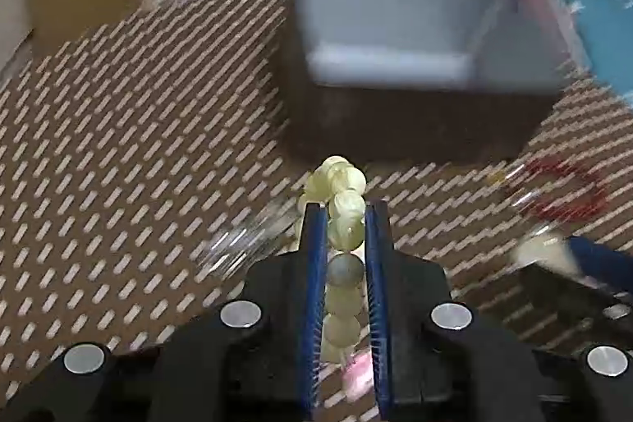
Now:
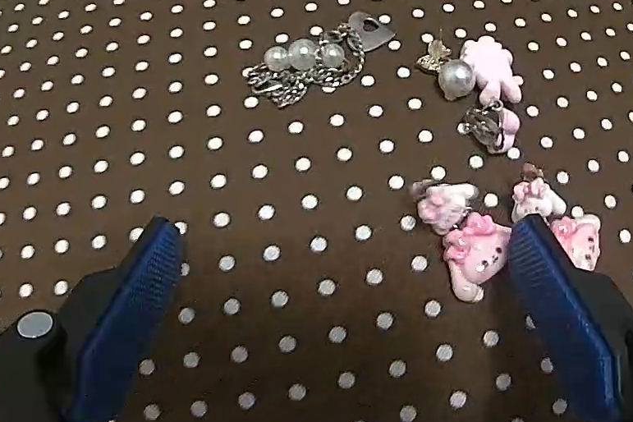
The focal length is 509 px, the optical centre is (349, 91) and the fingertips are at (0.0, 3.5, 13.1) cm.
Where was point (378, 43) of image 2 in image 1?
[287, 225]
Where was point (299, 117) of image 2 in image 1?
[235, 287]
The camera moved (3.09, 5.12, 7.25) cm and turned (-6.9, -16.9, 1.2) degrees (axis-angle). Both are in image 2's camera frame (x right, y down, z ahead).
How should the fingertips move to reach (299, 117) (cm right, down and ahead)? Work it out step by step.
In image 1: (235, 287)
Lens distortion: too large to triangulate
Estimated depth ≈ 14.9 cm
Right of the camera = (x − centre x) × depth / focal length = (299 − 349) × 14.9 / 509 = -1.5 cm
Down from the camera = (y − centre y) × depth / focal length = (117 − 91) × 14.9 / 509 = 0.8 cm
From the fingertips = (right, down, depth) − fingertips = (-1.5, 0.8, 14.9) − (0.0, 3.5, 13.1) = (-1.5, -2.7, 1.8) cm
Would closing now pinch that exact spot? no
